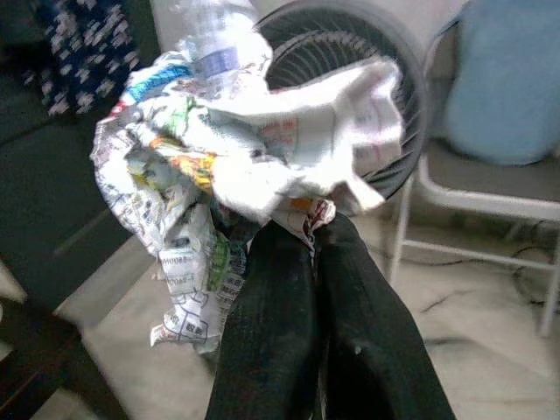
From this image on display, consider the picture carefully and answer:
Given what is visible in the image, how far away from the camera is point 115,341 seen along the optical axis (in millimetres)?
936

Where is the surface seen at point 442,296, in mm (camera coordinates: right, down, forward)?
(448, 241, 977)

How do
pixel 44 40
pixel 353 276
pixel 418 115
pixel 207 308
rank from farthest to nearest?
pixel 44 40 > pixel 418 115 > pixel 207 308 > pixel 353 276

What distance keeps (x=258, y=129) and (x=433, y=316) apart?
3.264 feet

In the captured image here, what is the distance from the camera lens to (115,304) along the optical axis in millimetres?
1029

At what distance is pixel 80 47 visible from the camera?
85.7 centimetres

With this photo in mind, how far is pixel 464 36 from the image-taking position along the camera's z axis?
88.8 centimetres

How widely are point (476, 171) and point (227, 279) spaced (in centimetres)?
90.5

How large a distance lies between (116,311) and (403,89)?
960 mm

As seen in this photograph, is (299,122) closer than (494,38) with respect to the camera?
Yes

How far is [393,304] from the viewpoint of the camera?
0.063 metres

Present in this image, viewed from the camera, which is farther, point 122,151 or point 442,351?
point 442,351

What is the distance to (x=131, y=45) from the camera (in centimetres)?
101.8

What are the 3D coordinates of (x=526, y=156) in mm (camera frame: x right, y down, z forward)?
(604, -128, 866)

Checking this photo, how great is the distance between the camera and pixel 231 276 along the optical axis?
89mm

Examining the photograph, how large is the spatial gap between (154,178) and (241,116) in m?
0.041

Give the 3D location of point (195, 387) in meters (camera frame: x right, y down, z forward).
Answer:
(-0.197, 0.421, 0.840)

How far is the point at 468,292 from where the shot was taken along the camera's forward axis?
98.2 centimetres

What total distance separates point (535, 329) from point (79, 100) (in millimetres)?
1260

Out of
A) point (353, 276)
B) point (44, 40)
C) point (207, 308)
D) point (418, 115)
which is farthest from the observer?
point (44, 40)

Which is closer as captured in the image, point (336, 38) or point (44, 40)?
point (336, 38)

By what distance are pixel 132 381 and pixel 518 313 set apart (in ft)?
3.244

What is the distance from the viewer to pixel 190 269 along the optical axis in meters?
0.092
